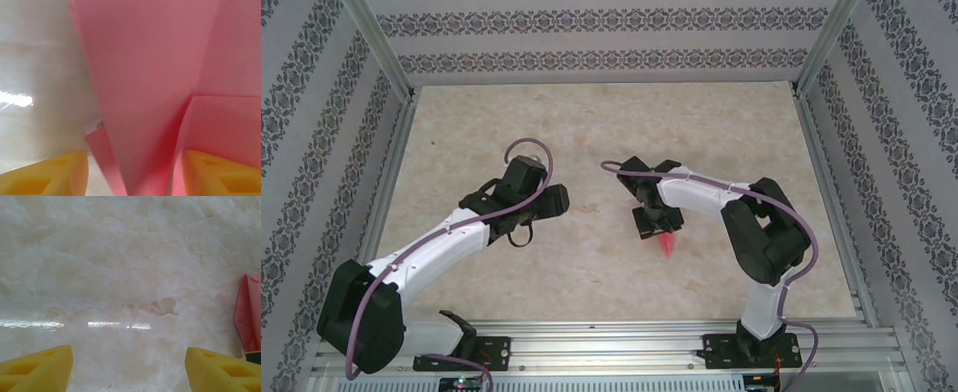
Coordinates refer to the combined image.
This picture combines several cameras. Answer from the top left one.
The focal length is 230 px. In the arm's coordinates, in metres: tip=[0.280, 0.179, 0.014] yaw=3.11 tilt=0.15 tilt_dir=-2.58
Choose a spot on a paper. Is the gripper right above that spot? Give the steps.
Paper: pixel (152, 50)
Where the gripper would land: (135, 157)
Offset right in the image ~ 0.006 m
Offset up in the image ~ 0.045 m
Image right, in the arm's axes = (cos(yaw), sin(yaw)) = (cos(3.11), sin(3.11)) = (-1.000, 0.032)
Image up, in the arm's axes = (-sin(yaw), cos(yaw)) = (-0.032, -1.000)
Move = offset right * image right + offset up * image up = 0.006 * (-1.000, 0.032) + 0.045 * (-0.032, -1.000) = (-0.007, -0.045) m
Target = tip + move = (0.280, 0.179) + (-0.007, -0.045) = (0.273, 0.134) m
Length of the move = sqrt((-0.007)**2 + (-0.045)**2) = 0.046 m
Lined up (within 0.02 m)? 0.046 >= 0.02, so no
